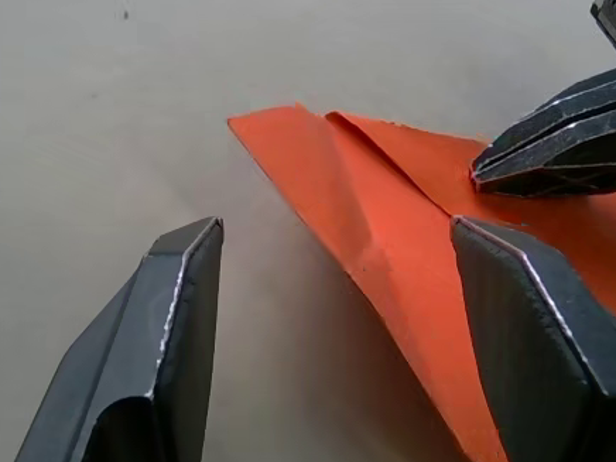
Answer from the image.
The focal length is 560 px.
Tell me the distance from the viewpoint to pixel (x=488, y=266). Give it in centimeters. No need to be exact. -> Roughly 9 cm.
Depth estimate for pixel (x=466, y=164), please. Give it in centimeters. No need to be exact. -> About 17 cm.
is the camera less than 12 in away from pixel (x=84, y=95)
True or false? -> True
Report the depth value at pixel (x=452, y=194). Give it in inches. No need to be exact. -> Its depth is about 6 in.
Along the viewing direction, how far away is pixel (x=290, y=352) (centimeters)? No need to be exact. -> I'd say 12 cm.
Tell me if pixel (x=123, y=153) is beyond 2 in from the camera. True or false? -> True
